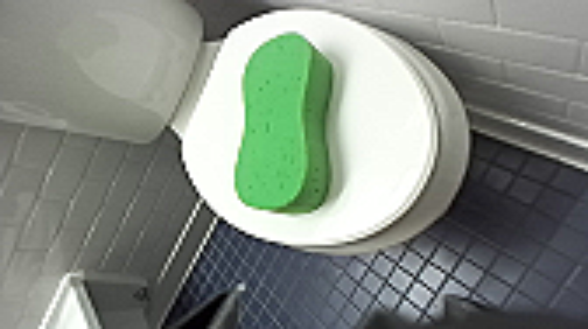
1. If the white lid and the green sponge traded places, would the white lid end up to the left or right of the green sponge?
[a] left
[b] right
[a]
2. With the camera turned upside down around its lens axis, which side of the green sponge would the white lid be on, left or right?
[a] left
[b] right
[a]
